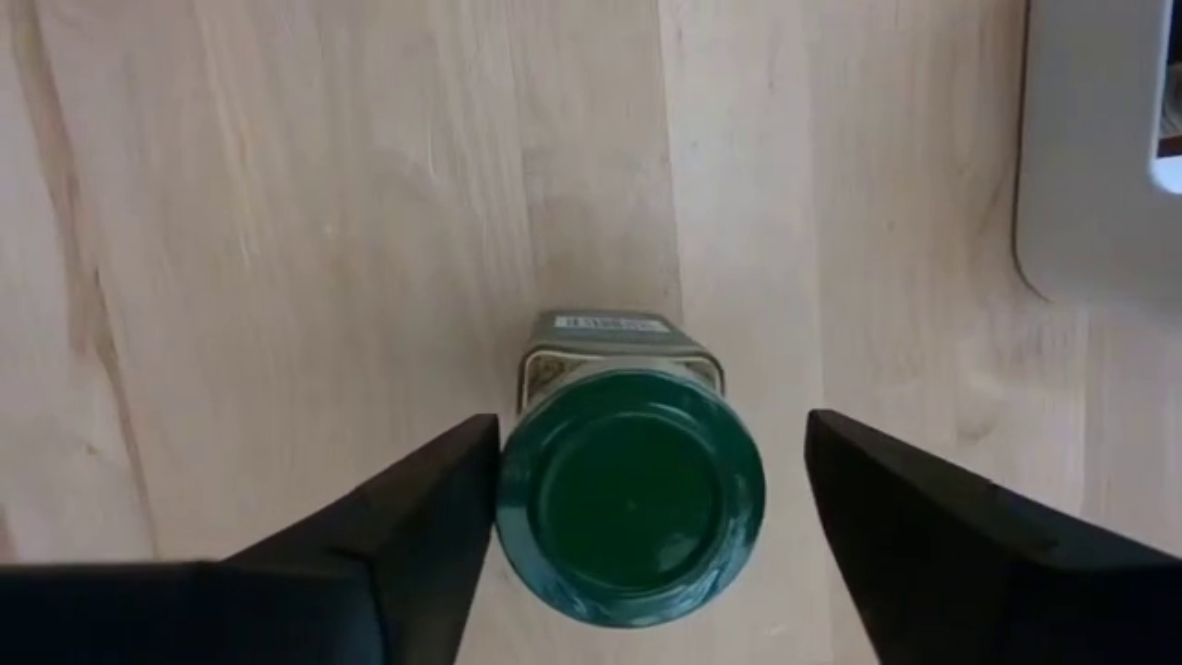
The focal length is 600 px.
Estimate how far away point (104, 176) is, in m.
0.19
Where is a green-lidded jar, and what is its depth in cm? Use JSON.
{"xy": [630, 501], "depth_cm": 9.6}
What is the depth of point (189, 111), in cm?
18.6
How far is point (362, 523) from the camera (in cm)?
6.6
